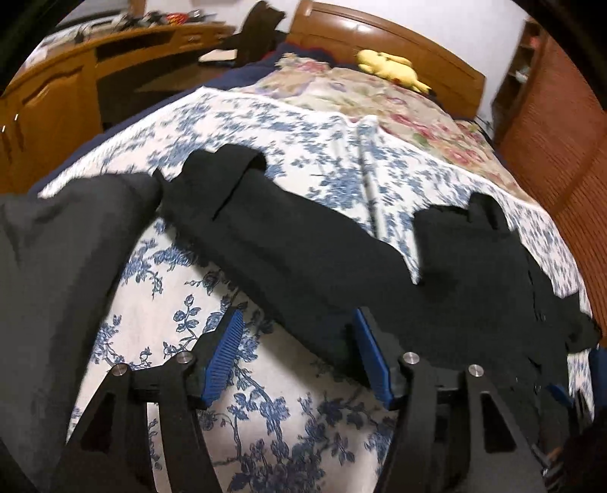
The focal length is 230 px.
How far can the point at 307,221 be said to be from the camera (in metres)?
0.18

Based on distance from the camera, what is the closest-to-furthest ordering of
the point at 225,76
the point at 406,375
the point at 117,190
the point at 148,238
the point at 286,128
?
1. the point at 406,375
2. the point at 117,190
3. the point at 148,238
4. the point at 286,128
5. the point at 225,76

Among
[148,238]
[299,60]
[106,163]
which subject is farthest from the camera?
[299,60]

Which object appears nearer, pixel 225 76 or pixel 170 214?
pixel 170 214

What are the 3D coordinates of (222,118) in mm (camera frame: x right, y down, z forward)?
(-129, -238, 338)

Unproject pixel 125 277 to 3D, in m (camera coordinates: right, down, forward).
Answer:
(-0.130, 0.016, 0.142)

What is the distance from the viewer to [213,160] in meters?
0.20

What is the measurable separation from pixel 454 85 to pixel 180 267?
6.106 ft

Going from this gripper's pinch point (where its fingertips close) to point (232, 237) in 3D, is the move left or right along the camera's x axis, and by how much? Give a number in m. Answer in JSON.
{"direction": "left", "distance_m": 0.047}

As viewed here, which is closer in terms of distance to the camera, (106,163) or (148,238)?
(148,238)

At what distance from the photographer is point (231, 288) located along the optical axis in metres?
0.17

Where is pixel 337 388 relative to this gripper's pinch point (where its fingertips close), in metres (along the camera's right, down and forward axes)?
(0.027, 0.054, 0.009)

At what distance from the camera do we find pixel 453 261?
21.2 centimetres

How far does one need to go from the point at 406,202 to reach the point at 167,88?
0.95m

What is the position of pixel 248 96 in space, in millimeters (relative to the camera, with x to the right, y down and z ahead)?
(-111, -362, 432)

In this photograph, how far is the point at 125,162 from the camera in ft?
0.73

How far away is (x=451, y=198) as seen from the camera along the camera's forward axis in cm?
34.9

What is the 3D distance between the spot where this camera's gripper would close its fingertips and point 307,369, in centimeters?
4.4

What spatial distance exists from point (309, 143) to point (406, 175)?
17.0cm

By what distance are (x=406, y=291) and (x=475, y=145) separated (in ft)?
4.04

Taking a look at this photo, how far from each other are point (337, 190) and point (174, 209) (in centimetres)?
17.6

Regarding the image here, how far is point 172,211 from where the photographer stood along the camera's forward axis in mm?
172

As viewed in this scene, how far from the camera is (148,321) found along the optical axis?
5.20 inches

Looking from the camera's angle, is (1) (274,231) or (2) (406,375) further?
(1) (274,231)

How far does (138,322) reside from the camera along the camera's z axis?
5.07 inches

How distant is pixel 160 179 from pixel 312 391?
21.4 cm

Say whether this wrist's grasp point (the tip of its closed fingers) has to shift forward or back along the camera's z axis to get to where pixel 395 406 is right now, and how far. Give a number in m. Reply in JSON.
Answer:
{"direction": "back", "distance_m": 0.070}
